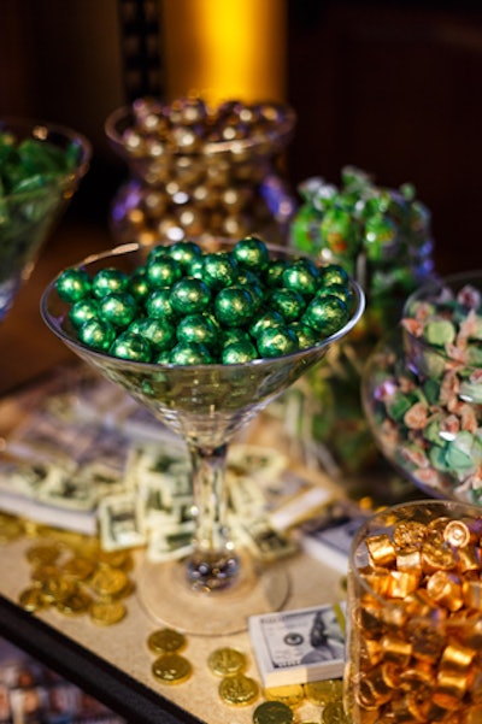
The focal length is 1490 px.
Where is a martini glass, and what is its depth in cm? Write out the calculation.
Pixel: (207, 441)
Endpoints: (142, 246), (229, 633)
Apparent size = sqrt((229 - 142)^2 + (633 - 246)^2) = 397 px
Actual size: about 24.7 cm
Distance from the camera = focal length * actual size / apparent size = 1490 * 24.7 / 397 = 92.7 cm
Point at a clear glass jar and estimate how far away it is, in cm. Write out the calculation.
Pixel: (201, 170)
Endpoints: (131, 170), (281, 170)
Apparent size = 281 - 131 = 150 px
Actual size: about 11.5 cm
Distance from the camera = focal length * actual size / apparent size = 1490 * 11.5 / 150 = 114.2 cm
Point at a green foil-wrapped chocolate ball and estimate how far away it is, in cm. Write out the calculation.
Pixel: (325, 315)
Endpoints: (301, 319), (347, 310)
Apparent size = sqrt((347 - 301)^2 + (319 - 310)^2) = 47 px
Actual size: about 2.7 cm
Distance from the camera = focal length * actual size / apparent size = 1490 * 2.7 / 47 = 85.6 cm
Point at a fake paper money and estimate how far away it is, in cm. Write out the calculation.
Pixel: (299, 645)
Endpoints: (254, 653), (344, 635)
Apparent size = sqrt((344 - 254)^2 + (653 - 635)^2) = 92 px
Actual size: about 5.4 cm
Distance from the camera = focal length * actual size / apparent size = 1490 * 5.4 / 92 = 87.5 cm
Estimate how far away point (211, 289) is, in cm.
86.9
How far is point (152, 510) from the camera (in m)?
1.03
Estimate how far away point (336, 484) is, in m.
1.05
